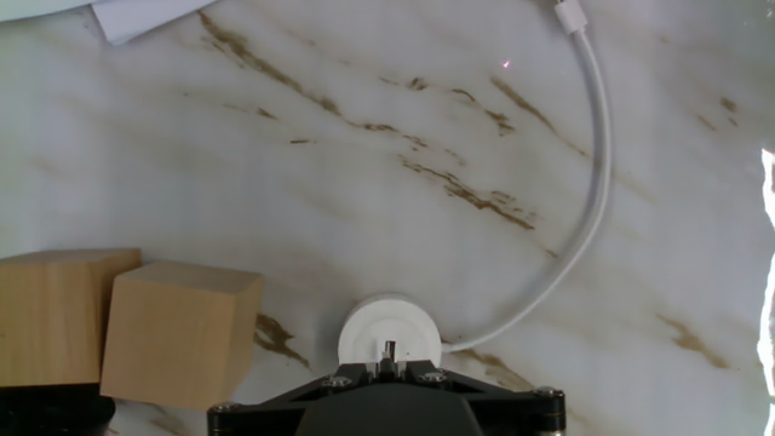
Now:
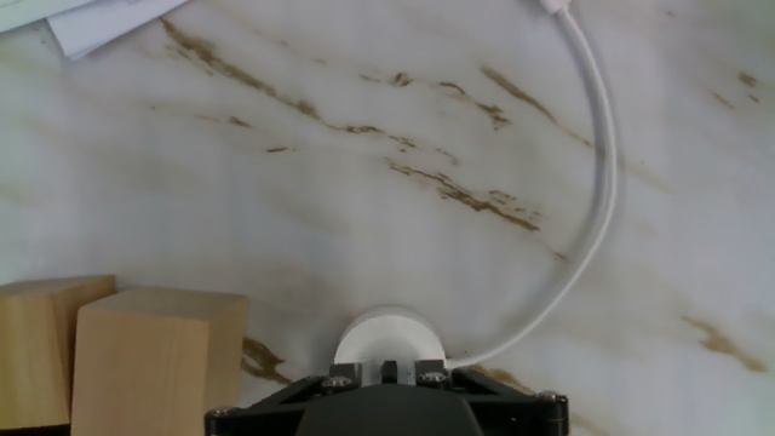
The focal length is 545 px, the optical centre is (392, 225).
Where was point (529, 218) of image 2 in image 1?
[526, 218]
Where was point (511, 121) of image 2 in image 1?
[515, 129]
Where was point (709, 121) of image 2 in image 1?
[692, 140]
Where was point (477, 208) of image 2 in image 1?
[479, 207]
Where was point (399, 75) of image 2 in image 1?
[415, 80]
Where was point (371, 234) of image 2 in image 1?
[381, 224]
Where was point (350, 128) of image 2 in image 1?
[368, 126]
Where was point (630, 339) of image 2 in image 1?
[609, 333]
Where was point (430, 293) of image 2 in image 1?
[432, 282]
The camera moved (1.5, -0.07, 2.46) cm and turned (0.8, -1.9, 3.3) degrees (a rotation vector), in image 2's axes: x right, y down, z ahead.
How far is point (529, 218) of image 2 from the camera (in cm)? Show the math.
Match in image 1: (526, 218)
Lens distortion: small
With the camera's turn undone = (526, 218) rotated by (-0.8, 1.9, -3.3) degrees = (545, 217)
Parallax in x = 545 − 529 = 16 px
Pixels from centre = 545 − 392 = 153 px
Depth = (focal length × move right − pixels from centre × move ahead) ÷ parallax = (545 × 1.5 − 153 × 2.46) ÷ 16 = (817.5 − 376.38) ÷ 16 = 441.12 ÷ 16 = 27.6 cm
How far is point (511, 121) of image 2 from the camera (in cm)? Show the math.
Match in image 1: (515, 129)
Lens distortion: small
With the camera's turn undone = (515, 129) rotated by (-0.8, 1.9, -3.3) degrees = (528, 129)
Parallax in x = 528 − 511 = 17 px
Pixels from centre = 528 − 392 = 136 px
Depth = (focal length × move right − pixels from centre × move ahead) ÷ parallax = (545 × 1.5 − 136 × 2.46) ÷ 17 = (817.5 − 334.56) ÷ 17 = 482.94 ÷ 17 = 28.4 cm
